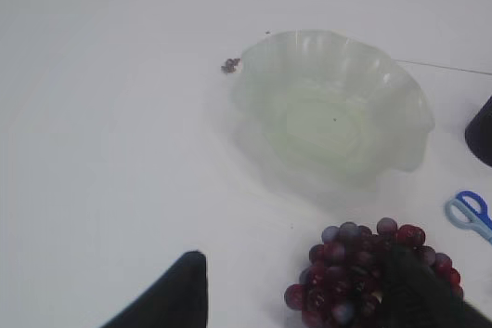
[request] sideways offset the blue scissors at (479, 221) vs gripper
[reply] For the blue scissors at (479, 221): 7.6 inches to the right.
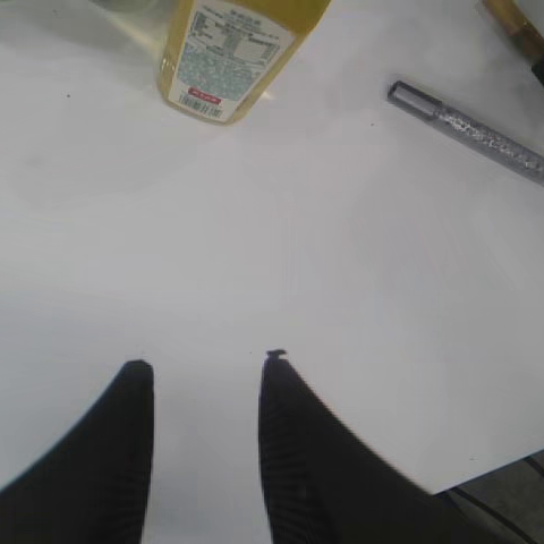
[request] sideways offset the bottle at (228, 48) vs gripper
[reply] For the bottle at (228, 48): 0.4 inches to the right.
